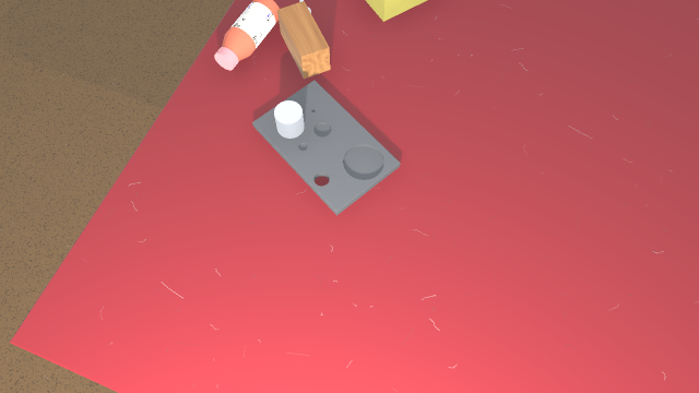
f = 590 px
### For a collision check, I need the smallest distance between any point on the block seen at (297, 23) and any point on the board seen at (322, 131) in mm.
About 14 millimeters

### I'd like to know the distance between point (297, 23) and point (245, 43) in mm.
About 75 millimeters

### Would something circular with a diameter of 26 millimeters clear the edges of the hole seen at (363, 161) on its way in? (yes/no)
Yes

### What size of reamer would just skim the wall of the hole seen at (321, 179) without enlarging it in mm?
About 19 millimeters

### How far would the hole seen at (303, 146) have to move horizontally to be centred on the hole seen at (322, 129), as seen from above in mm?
About 36 millimeters

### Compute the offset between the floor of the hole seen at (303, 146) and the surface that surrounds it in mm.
About 3 millimeters

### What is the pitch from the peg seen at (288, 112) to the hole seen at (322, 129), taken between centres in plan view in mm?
About 41 millimeters

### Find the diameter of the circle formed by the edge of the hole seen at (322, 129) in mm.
About 23 millimeters

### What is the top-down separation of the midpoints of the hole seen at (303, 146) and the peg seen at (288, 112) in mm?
About 34 millimeters

